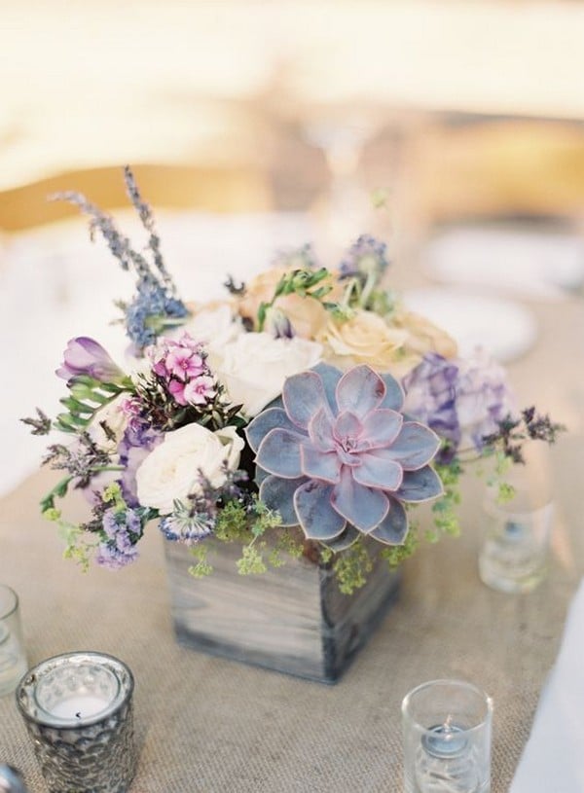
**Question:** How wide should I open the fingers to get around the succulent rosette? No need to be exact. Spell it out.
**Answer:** Four inches.

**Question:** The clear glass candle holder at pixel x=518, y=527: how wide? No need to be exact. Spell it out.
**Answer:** Two inches.

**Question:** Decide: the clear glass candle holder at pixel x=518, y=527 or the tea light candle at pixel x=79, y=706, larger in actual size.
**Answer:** The clear glass candle holder.

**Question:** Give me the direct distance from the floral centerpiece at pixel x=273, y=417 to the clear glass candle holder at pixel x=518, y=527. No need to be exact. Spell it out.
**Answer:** Eleven inches.

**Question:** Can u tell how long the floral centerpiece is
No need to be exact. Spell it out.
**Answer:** Thirteen inches.

